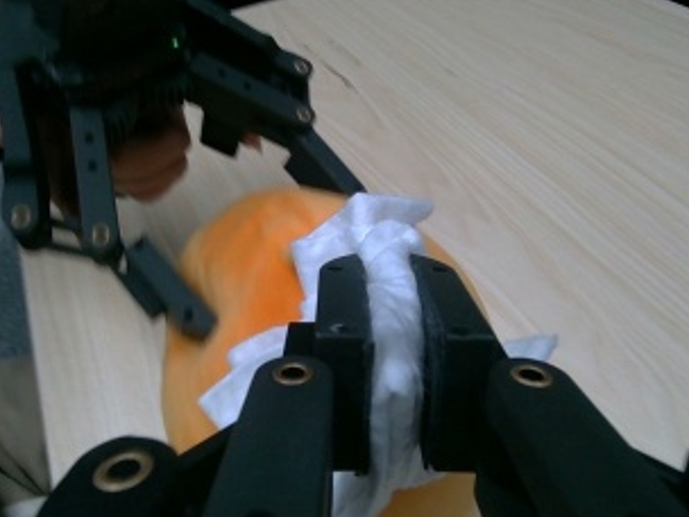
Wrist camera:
Input: The crumpled white wipe at pixel (386, 291) is how far from the surface at (236, 10) (inches)? Roughly is fine.
Output: 22 inches
Input: Quick one: depth of the surface at (103, 89) (inches)? Roughly is fine.
Output: 6 inches
Input: From the camera, how far is the surface at (452, 66) (inches)? Roughly is fine.
Output: 17 inches
Input: Say whether the crumpled white wipe at pixel (386, 291) is located less than 2 inches from the camera that shot this. Reply YES or NO.
Output: NO
Input: Could you estimate how far the surface at (579, 323) is from the camera (inches)? Roughly is fine.
Output: 10 inches
